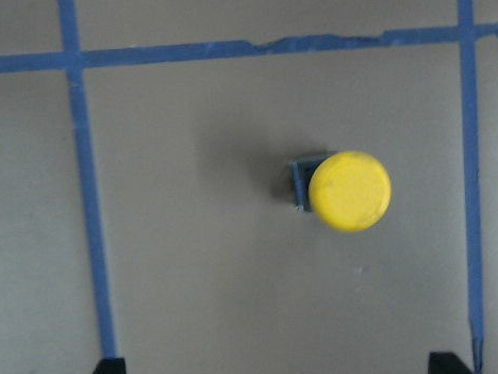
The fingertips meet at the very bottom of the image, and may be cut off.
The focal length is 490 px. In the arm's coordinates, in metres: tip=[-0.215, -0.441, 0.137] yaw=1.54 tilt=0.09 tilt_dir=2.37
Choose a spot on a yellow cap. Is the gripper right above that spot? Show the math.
Yellow cap: at (349, 188)
Where the gripper would land: (242, 268)
Error right in the image ≈ 0.046 m
Error up in the image ≈ 0.053 m
Image right, in the arm's axes = (cos(yaw), sin(yaw)) = (cos(1.54), sin(1.54)) = (0.031, 1.000)
Image up, in the arm's axes = (-sin(yaw), cos(yaw)) = (-1.000, 0.031)
Move = error right × image right + error up × image up = 0.046 × (0.031, 1.000) + 0.053 × (-1.000, 0.031) = (-0.052, 0.048) m
New position = tip + move = (-0.215, -0.441) + (-0.052, 0.048) = (-0.267, -0.393) m
Length of the move = √((-0.052)² + 0.048²) = 0.071 m
Lined up (within 0.02 m)? 0.071 ≥ 0.02, so no
